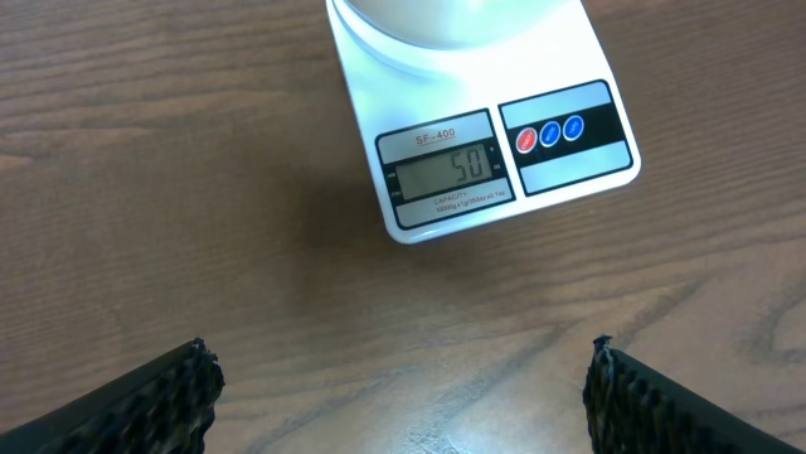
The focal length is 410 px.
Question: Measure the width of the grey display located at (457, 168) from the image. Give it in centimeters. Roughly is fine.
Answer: 2 centimeters.

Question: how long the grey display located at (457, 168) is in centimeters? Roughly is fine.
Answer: 5 centimeters.

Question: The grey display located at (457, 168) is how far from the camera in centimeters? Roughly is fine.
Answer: 23 centimeters.

